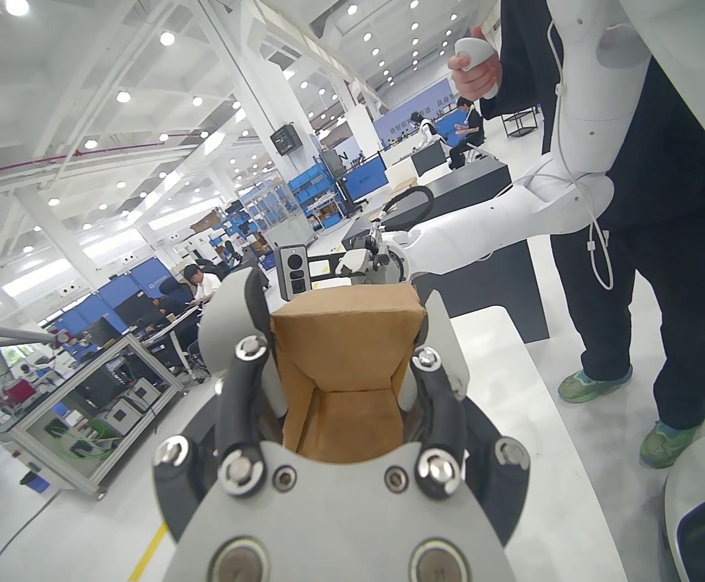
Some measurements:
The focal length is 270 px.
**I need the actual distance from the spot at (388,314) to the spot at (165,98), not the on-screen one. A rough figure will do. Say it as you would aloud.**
seven hundred thirty-three centimetres

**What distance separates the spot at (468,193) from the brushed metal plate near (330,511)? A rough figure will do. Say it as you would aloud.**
one hundred sixteen centimetres

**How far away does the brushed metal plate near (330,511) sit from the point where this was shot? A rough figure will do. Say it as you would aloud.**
five centimetres

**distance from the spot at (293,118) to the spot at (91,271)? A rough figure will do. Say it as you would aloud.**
five hundred two centimetres

